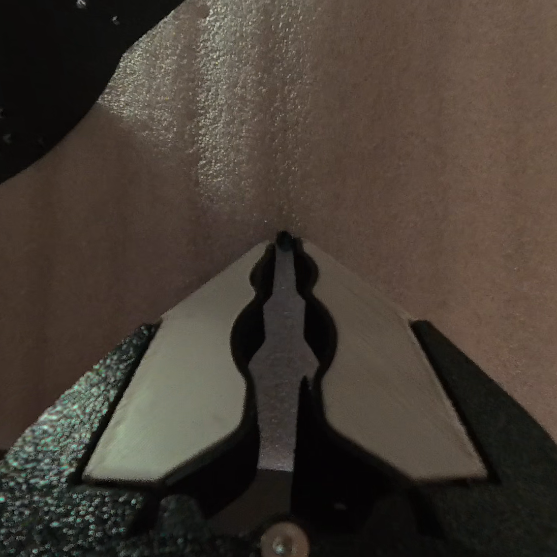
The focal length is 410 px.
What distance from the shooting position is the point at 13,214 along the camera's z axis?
17.5 centimetres

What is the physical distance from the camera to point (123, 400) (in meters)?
0.076

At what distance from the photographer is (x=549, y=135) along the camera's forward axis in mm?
146

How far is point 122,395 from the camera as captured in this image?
0.254 ft

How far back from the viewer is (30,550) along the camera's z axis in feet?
0.181

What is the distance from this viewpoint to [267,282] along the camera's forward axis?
0.127m

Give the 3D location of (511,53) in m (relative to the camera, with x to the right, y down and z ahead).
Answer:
(0.086, -0.083, 0.150)

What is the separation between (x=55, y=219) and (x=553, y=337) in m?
0.198

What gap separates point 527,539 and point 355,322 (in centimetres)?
5.0

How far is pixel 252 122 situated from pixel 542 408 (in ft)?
0.496

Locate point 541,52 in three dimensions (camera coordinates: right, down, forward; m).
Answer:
(0.096, -0.082, 0.148)

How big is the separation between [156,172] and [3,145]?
0.055 metres

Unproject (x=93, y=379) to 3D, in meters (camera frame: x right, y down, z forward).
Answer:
(-0.036, 0.020, 0.081)

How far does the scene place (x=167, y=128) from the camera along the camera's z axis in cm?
16.7

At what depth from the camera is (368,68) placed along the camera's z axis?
0.516ft

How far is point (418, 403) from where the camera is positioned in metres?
0.074
